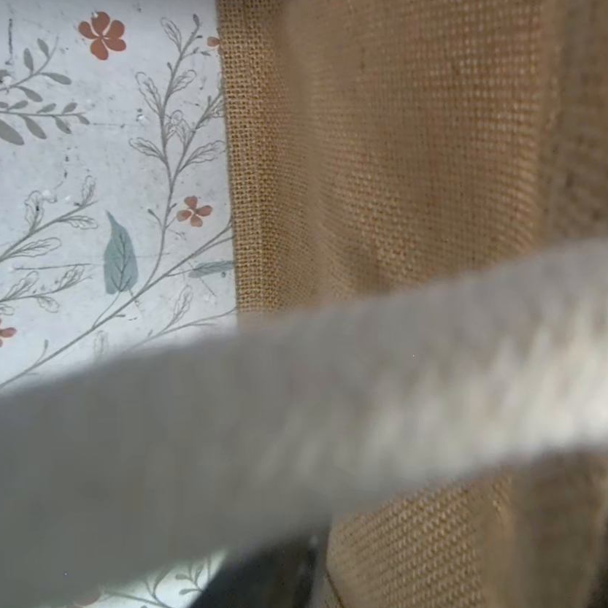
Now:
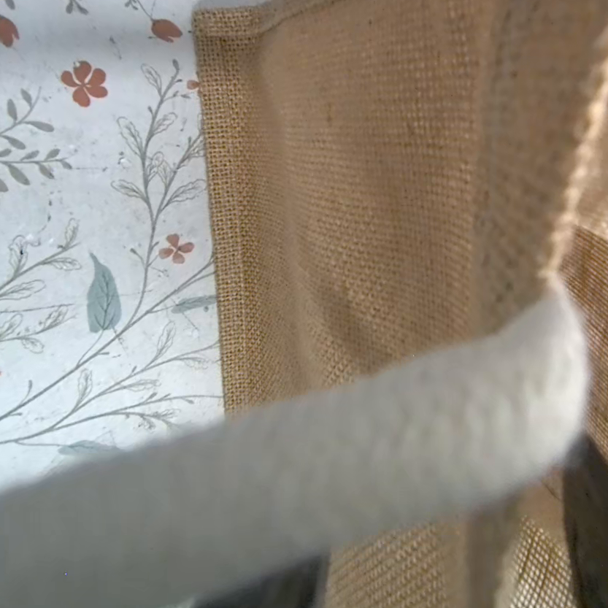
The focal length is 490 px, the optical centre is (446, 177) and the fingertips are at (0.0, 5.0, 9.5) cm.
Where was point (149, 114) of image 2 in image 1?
[168, 70]
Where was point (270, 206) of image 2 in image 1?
[291, 169]
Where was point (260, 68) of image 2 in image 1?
[284, 24]
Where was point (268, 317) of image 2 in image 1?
[286, 285]
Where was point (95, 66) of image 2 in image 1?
[114, 18]
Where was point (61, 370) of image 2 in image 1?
[77, 330]
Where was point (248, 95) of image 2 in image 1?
[270, 53]
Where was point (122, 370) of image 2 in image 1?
[138, 333]
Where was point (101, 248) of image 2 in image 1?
[118, 207]
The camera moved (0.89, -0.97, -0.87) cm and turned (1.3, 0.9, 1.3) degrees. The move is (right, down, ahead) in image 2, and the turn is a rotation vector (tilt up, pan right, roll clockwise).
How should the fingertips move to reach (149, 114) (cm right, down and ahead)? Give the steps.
Same point in image 1: (168, 70)
Lens distortion: small, but non-square pixels can throw off triangulation
Depth by eye: about 22.8 cm
Right of the camera = (x - centre x) * depth / focal length = (149 - 446) * 22.8 / 490 = -13.8 cm
Down from the camera = (y - centre y) * depth / focal length = (114 - 177) * 22.8 / 490 = -2.9 cm
Offset = (right, down, depth) - fingertips = (-13.8, -2.9, 22.8) - (0.0, 5.0, 9.5) = (-13.8, -7.9, 13.3) cm
Is that point where the fingertips would close? no
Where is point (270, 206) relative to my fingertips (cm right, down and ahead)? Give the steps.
Same point in image 1: (291, 169)
Lens distortion: small, but non-square pixels can throw off triangulation
Depth by eye: about 23.2 cm
Right of the camera = (x - centre x) * depth / focal length = (270 - 446) * 23.2 / 490 = -8.3 cm
Down from the camera = (y - centre y) * depth / focal length = (206 - 177) * 23.2 / 490 = 1.4 cm
Offset = (right, down, depth) - fingertips = (-8.3, 1.4, 23.2) - (0.0, 5.0, 9.5) = (-8.3, -3.6, 13.7) cm
Is that point where the fingertips would close? no
